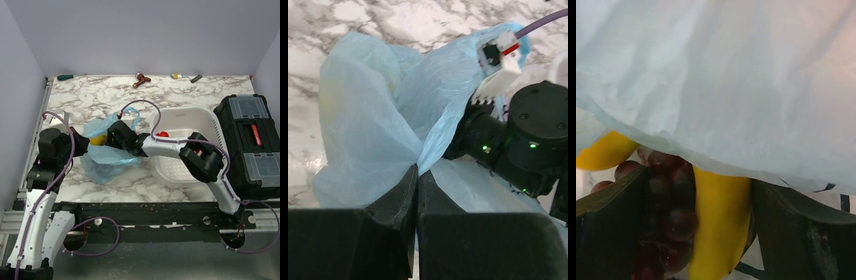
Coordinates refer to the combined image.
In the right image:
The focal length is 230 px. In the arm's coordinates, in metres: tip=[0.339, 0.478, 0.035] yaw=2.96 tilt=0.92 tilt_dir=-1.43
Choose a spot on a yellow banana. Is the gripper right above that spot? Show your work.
Yellow banana: pixel (718, 221)
Going straight down, the gripper lands at: (699, 171)
Error right in the picture ≈ 0.024 m
Error up in the picture ≈ -0.020 m
Picture right, in the arm's axes = (cos(yaw), sin(yaw)) = (cos(2.96), sin(2.96)) = (-0.984, 0.181)
Picture up, in the arm's axes = (-sin(yaw), cos(yaw)) = (-0.181, -0.984)
Move = error right · picture right + error up · picture up = 0.024 · (-0.984, 0.181) + (-0.020) · (-0.181, -0.984) = (-0.020, 0.024) m
Target = tip + move = (0.339, 0.478) + (-0.020, 0.024) = (0.319, 0.502) m
Distance to move = √((-0.020)² + 0.024²) = 0.031 m
Lined up (within 0.02 m)? 0.031 ≥ 0.02, so no
